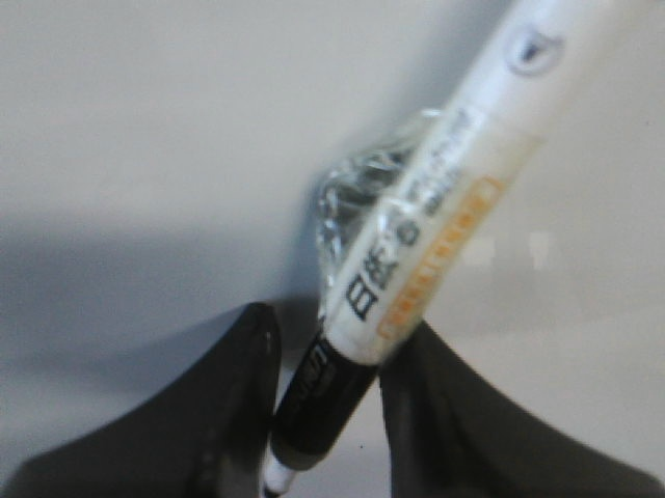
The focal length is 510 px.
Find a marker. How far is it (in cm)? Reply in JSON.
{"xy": [548, 44], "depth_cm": 7.9}
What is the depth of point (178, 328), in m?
0.123
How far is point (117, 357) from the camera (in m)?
0.126
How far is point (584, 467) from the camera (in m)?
0.064
